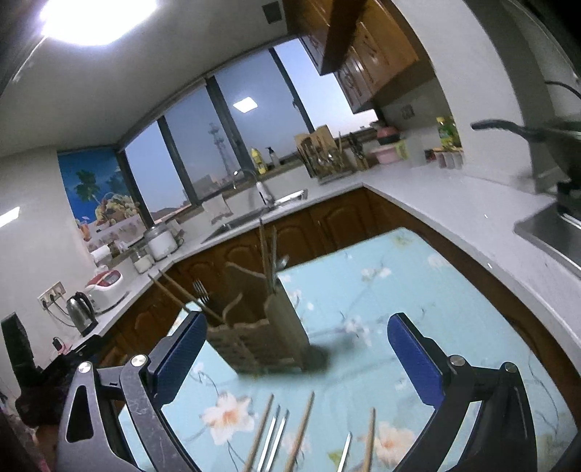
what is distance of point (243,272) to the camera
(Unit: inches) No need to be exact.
13
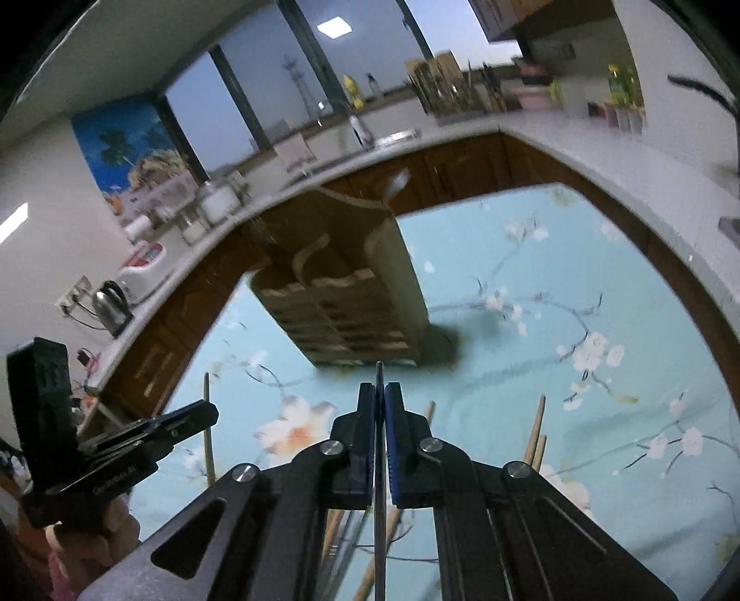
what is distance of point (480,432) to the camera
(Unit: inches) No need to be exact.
8
